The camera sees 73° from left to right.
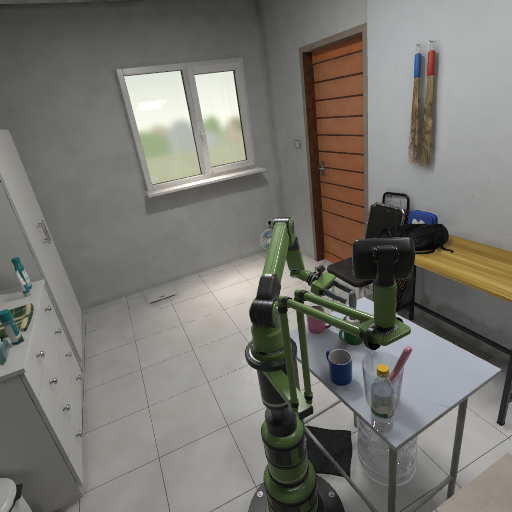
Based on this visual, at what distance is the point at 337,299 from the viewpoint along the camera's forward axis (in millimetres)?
1297

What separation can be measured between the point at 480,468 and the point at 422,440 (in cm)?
25.2

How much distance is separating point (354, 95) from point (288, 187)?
1.320 m

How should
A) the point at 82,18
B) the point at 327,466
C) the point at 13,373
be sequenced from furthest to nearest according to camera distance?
the point at 82,18
the point at 327,466
the point at 13,373

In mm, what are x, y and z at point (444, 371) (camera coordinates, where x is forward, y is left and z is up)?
(1171, -641, -393)

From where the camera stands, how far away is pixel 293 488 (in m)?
1.287

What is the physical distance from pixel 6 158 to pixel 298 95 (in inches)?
94.95

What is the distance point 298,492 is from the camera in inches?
50.20

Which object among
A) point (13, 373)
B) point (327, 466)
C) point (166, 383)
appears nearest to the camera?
point (13, 373)

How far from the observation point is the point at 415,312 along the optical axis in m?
2.687

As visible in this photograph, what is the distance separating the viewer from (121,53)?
117.71 inches

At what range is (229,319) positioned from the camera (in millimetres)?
2990

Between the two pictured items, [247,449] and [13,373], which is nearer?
[13,373]

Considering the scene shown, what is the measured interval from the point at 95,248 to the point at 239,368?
1955mm

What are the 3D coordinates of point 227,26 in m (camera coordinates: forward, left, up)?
(3.297, 0.273, 2.197)

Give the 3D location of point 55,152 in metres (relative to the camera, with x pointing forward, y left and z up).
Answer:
(2.999, 1.746, 0.901)

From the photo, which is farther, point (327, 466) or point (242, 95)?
point (242, 95)

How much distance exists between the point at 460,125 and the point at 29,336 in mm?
2505

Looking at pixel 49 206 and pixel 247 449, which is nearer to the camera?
pixel 247 449

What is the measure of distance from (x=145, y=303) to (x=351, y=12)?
300.0cm

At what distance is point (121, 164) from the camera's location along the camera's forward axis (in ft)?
10.688

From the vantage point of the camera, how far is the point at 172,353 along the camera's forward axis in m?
2.668

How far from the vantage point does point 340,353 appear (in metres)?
1.206
